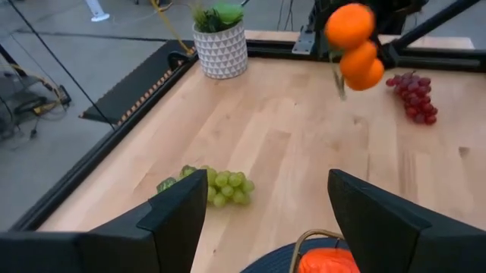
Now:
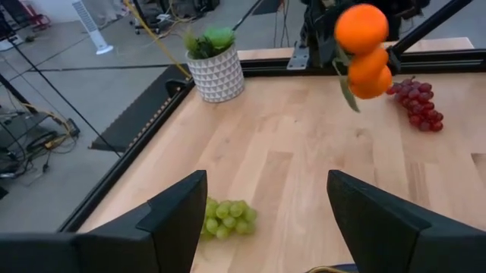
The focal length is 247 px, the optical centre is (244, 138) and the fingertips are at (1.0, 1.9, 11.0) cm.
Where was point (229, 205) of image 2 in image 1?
[228, 175]
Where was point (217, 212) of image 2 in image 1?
[216, 181]
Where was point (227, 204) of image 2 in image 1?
[226, 174]
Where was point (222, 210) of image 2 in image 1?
[221, 179]
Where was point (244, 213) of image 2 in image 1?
[242, 184]
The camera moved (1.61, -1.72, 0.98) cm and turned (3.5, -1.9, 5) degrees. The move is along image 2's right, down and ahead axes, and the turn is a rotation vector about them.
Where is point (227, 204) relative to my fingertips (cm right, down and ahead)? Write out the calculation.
In image 1: (226, 174)
Lens distortion: small, but the point shifts too little to triangulate reliably
Depth by eye: about 36.4 cm
Right of the camera = (x - centre x) * depth / focal length = (227 - 244) * 36.4 / 247 = -2.5 cm
Down from the camera = (y - centre y) * depth / focal length = (204 - 138) * 36.4 / 247 = 9.7 cm
From the fingertips = (right, down, depth) - fingertips = (-2.5, 9.7, 36.4) - (1.0, 1.9, 11.0) = (-3.5, 7.8, 25.4) cm
Between the fingers? no
